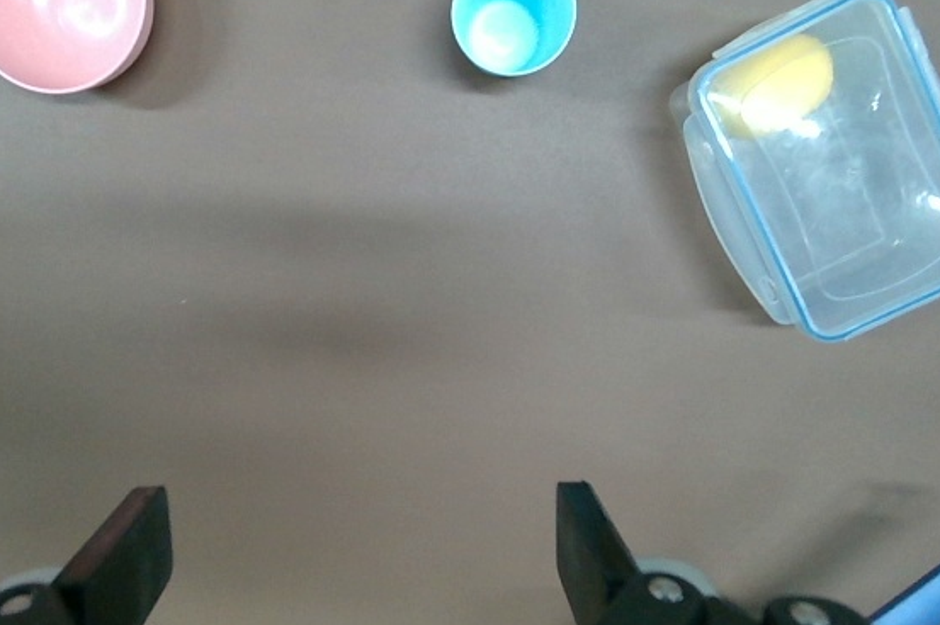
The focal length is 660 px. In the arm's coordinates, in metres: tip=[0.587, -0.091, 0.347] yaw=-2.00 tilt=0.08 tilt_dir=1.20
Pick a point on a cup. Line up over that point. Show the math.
Cup: pixel (512, 11)
Where the gripper would land: (425, 274)
Offset right in the picture ≈ 0.067 m
Offset up in the picture ≈ 0.195 m
Picture right, in the arm's axes = (cos(yaw), sin(yaw)) = (cos(-2.00), sin(-2.00)) = (-0.416, -0.909)
Picture up, in the arm's axes = (-sin(yaw), cos(yaw)) = (0.909, -0.416)
Move = offset right * picture right + offset up * picture up = 0.067 * (-0.416, -0.909) + 0.195 * (0.909, -0.416) = (0.149, -0.142) m
New position = tip + move = (0.587, -0.091) + (0.149, -0.142) = (0.736, -0.233) m
Length of the move = sqrt(0.149^2 + (-0.142)^2) = 0.206 m
Already lined up (within 0.02 m)? 0.206 >= 0.02, so no
